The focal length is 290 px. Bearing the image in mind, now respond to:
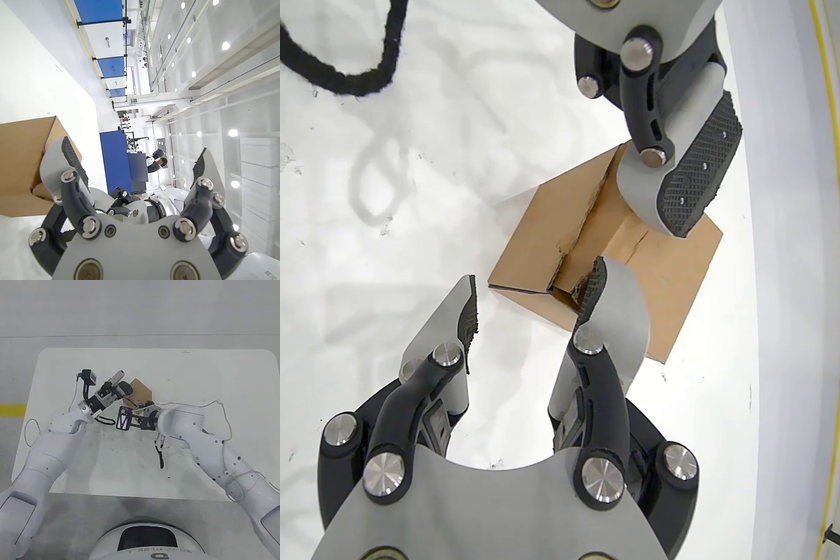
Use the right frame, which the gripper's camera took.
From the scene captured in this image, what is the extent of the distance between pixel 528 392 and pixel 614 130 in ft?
0.701

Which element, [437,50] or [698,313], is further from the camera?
[698,313]

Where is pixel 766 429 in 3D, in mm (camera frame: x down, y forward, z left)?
(827, 1766, -1133)

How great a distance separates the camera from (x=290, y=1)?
0.124 m

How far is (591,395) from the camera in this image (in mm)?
76

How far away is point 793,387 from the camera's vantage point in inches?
75.18

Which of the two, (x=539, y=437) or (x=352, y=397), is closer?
(x=352, y=397)

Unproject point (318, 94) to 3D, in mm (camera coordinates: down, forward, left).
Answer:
(-104, 136, 133)

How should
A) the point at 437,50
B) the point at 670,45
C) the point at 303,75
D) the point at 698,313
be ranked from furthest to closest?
the point at 698,313, the point at 437,50, the point at 303,75, the point at 670,45

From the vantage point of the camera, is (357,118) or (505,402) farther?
(505,402)

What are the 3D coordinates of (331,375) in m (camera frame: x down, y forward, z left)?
(0.056, 0.148, 0.131)

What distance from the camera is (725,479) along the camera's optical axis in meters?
0.348

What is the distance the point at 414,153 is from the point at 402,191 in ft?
0.082

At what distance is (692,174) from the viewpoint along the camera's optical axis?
4.56 inches

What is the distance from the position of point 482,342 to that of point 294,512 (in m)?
0.147

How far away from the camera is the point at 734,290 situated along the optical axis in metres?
0.330

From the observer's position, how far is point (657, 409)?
0.284 m

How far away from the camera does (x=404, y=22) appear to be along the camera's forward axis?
0.512 ft

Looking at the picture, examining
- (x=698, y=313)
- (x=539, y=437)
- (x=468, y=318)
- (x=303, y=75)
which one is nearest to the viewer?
(x=468, y=318)

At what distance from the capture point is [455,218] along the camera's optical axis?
0.591 ft

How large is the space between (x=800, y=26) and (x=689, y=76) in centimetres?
253.6

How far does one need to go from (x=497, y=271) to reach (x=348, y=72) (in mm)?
145

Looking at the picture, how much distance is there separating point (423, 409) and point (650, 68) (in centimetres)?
10.3
